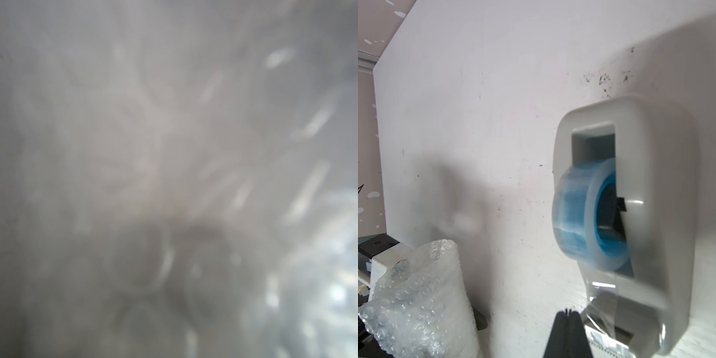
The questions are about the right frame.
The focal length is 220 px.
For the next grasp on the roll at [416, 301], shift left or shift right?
left
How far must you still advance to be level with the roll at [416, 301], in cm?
6.6
